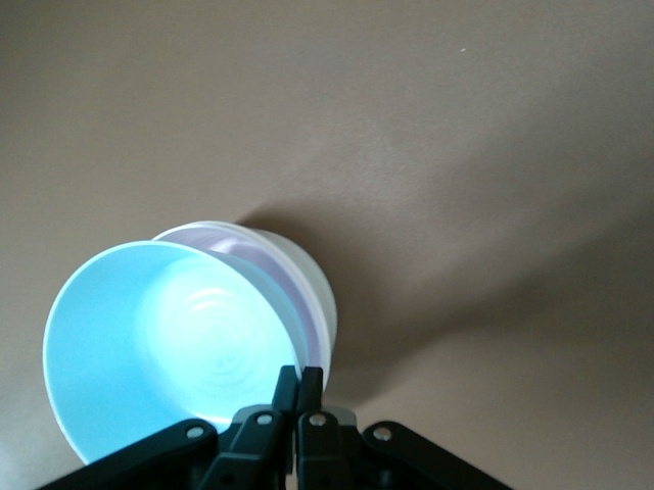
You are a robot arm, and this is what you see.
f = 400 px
The range from the camera to the surface at (297,363) is 14.8 cm.
The camera is separated from the white bowl at (307,267) by 21.8 cm.
The distance between the lens and the blue bowl at (173,337) is 21.2 cm.
The surface at (480,308) is at a depth of 19.9 cm.
The distance separating the blue bowl at (173,337) and the white bowl at (307,267) is roughly 8.1 cm.
The surface at (416,407) has a depth from the camera of 22.0 cm.
The picture puts the surface at (387,83) at a depth of 19.5 cm.
The range from the camera to the surface at (244,59) is 22.0 cm.
